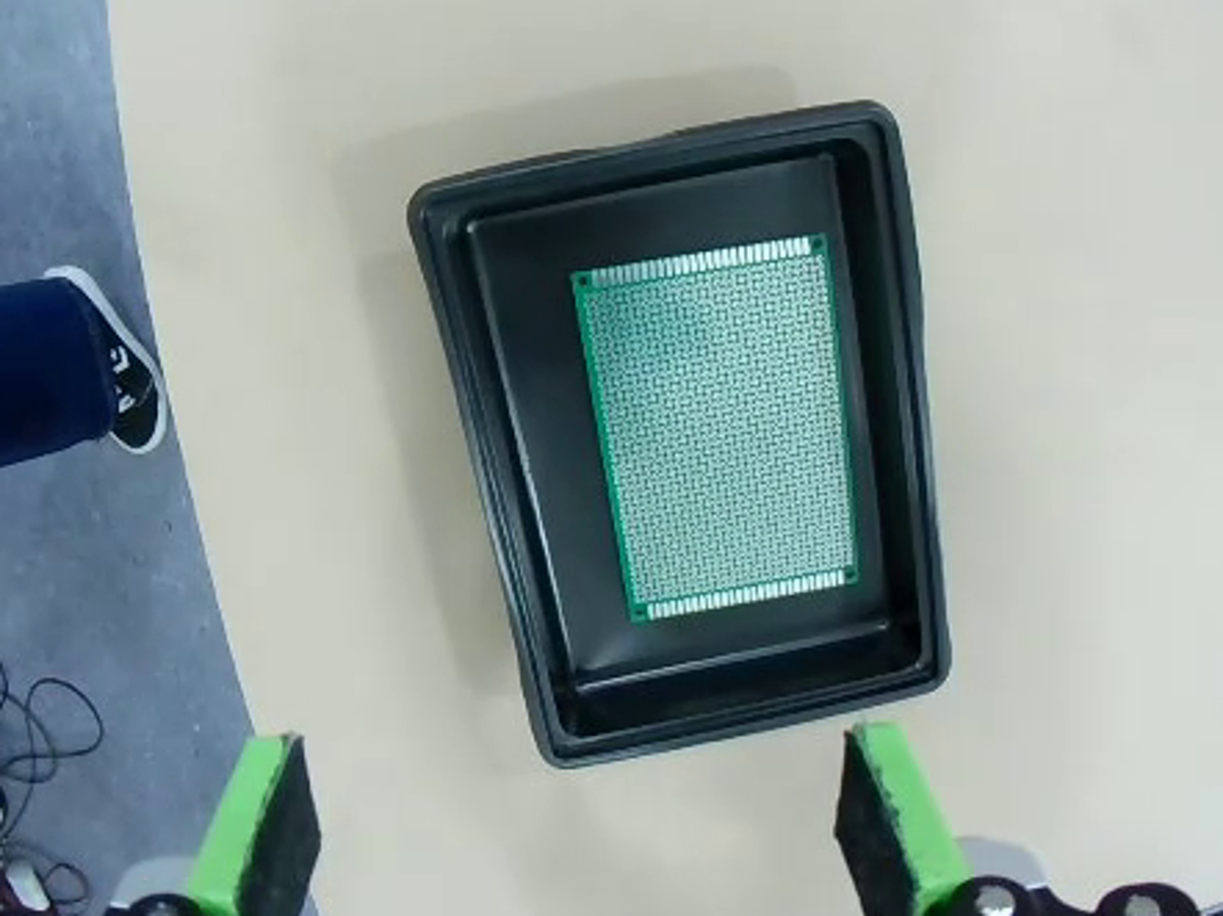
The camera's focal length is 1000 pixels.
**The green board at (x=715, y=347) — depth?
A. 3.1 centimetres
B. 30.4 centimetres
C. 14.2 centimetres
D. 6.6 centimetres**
B. 30.4 centimetres

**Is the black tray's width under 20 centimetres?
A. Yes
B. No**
A. Yes

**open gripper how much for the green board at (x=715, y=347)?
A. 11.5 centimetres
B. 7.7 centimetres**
B. 7.7 centimetres

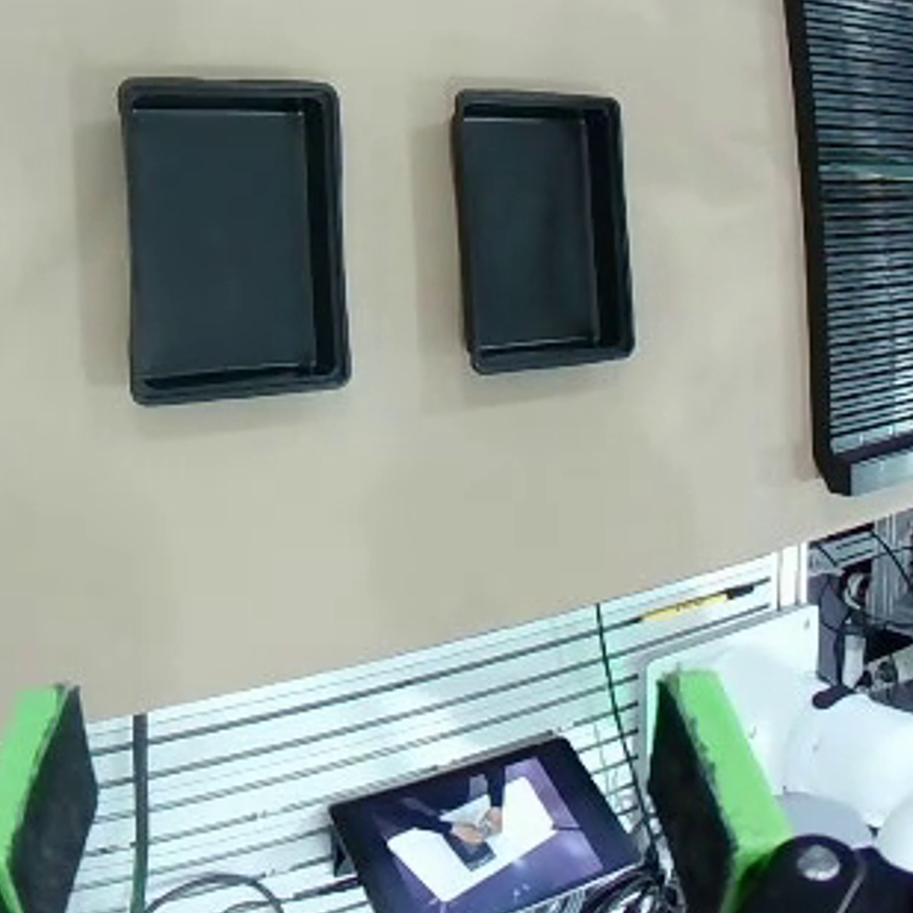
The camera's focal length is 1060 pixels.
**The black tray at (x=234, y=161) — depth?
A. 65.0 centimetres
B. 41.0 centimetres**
A. 65.0 centimetres

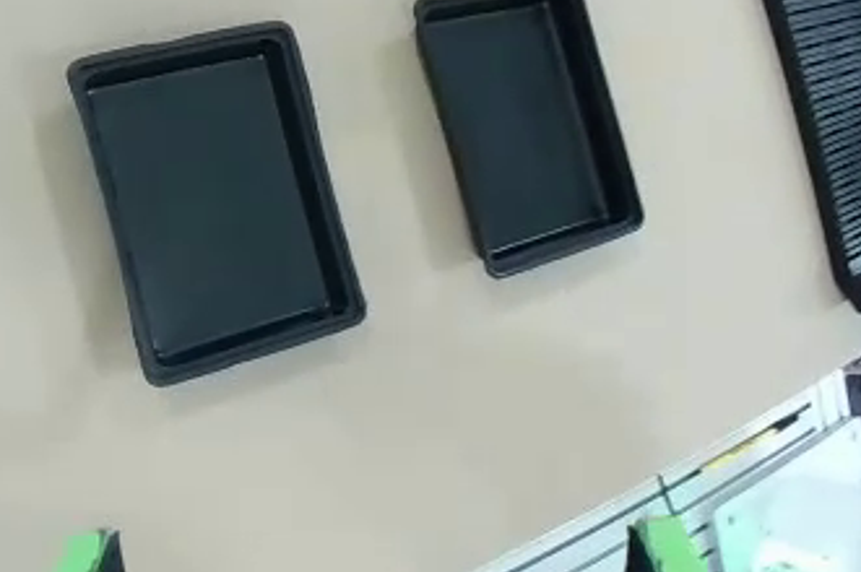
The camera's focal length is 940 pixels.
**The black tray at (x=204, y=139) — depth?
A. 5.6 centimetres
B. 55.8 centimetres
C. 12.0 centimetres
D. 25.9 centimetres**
B. 55.8 centimetres

